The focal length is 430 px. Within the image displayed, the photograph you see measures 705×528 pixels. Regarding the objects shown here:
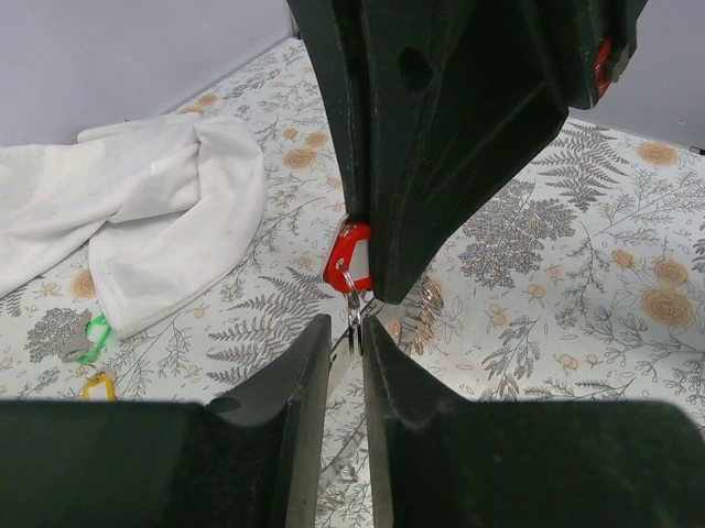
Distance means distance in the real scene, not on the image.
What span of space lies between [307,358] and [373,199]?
46 mm

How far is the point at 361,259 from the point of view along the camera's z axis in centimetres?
13.1

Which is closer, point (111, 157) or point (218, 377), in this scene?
point (218, 377)

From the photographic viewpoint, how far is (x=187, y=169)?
45.0 centimetres

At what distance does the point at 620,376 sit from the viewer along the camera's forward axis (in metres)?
0.327

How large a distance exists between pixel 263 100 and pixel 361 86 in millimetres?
558

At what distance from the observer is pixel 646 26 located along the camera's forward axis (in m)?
0.491

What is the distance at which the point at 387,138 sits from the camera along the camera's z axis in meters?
0.103

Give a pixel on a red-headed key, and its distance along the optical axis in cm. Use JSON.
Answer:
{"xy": [349, 256], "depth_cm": 12.6}

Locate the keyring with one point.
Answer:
(354, 311)

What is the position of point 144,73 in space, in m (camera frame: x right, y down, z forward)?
(-0.291, -0.272, 0.587)

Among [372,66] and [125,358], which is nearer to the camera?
[372,66]

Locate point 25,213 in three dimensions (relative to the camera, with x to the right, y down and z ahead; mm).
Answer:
(-358, -61, 461)

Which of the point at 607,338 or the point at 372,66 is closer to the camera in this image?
the point at 372,66

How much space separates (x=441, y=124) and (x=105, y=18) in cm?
59.3

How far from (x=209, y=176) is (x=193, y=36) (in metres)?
0.301

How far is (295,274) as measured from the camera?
16.18 inches

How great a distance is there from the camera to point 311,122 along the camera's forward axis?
1.863 feet

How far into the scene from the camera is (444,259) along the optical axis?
410mm
